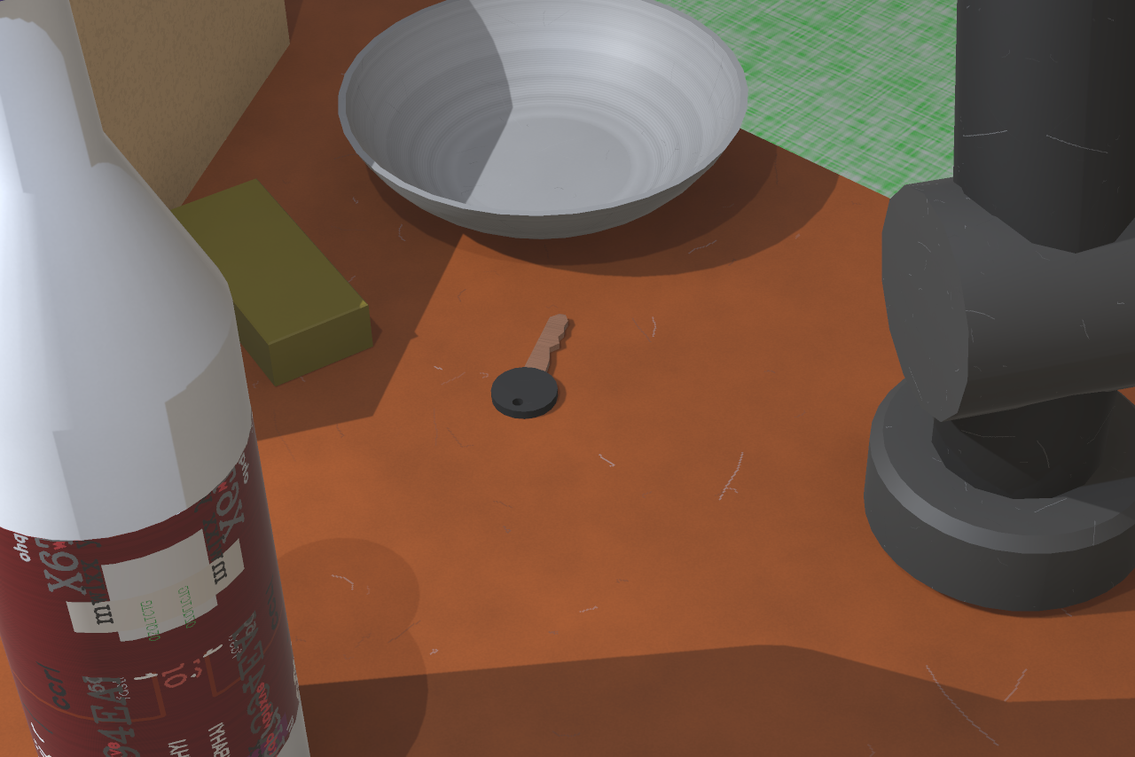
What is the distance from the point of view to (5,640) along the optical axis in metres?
0.54

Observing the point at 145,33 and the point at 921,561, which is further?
the point at 145,33

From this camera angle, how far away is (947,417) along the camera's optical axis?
2.028ft

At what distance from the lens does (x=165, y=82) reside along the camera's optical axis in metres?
0.80

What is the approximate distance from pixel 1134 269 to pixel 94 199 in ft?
1.00

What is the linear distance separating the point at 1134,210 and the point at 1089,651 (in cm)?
14.6

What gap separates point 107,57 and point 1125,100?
0.37 meters

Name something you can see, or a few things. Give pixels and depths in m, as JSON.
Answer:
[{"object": "block", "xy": [277, 283], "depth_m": 0.764}]

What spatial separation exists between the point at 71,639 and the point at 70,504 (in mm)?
50

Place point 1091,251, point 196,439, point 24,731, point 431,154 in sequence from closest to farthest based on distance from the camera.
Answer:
point 196,439
point 1091,251
point 24,731
point 431,154

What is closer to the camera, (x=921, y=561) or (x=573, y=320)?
(x=921, y=561)

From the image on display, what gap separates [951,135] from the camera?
225.1 centimetres

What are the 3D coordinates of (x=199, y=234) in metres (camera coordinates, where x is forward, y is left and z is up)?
(0.787, 0.142, 0.056)

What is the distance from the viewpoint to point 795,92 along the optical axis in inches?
91.32

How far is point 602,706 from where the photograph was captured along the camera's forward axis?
0.64 m

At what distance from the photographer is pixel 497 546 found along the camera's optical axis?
690 millimetres

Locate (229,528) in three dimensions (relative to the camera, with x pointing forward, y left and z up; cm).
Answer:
(51.3, 8.5, -3.8)

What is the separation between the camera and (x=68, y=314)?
1.499ft
